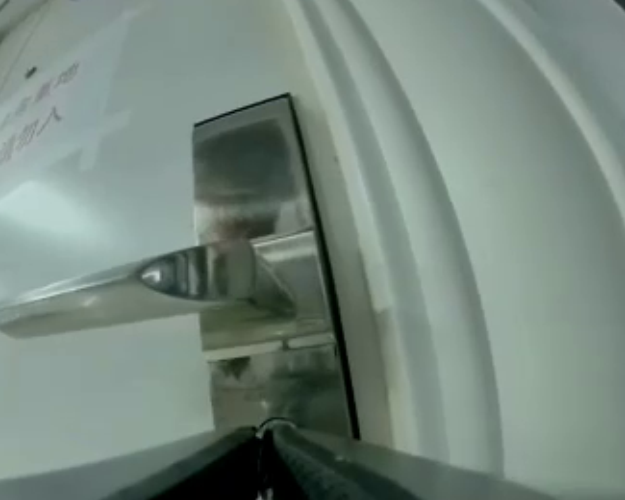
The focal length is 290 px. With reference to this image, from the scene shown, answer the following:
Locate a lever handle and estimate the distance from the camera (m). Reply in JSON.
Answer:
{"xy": [131, 287], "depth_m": 0.082}

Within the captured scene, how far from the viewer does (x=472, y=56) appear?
12.1 centimetres

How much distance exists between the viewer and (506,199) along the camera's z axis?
10.1 centimetres

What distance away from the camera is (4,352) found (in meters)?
0.16

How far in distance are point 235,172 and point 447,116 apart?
113 millimetres

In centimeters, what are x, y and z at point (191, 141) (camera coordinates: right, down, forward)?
(-8.2, -7.8, 18.8)

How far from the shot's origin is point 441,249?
0.11 meters

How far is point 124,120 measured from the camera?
212 mm

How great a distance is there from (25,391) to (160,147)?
0.729ft

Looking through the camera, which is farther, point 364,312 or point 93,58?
point 93,58

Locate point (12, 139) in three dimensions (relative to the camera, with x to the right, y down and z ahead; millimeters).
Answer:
(-379, -163, 256)

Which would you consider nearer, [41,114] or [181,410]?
[181,410]

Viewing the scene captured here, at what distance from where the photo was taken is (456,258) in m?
0.10

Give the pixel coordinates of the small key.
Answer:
[268, 425]

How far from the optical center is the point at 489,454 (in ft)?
0.27

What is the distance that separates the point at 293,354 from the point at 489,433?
0.277ft

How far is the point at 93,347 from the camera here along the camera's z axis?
14.9cm

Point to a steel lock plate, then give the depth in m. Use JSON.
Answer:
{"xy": [256, 168], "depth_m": 0.163}

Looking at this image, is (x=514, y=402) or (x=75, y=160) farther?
(x=75, y=160)

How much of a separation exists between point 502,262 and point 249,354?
0.367 feet
